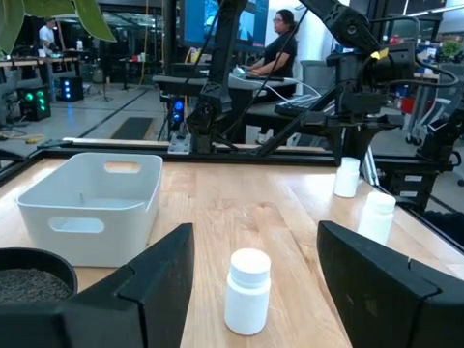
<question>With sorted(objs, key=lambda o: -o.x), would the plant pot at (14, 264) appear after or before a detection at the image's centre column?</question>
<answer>after</answer>
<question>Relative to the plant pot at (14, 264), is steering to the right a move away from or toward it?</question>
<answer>away from</answer>
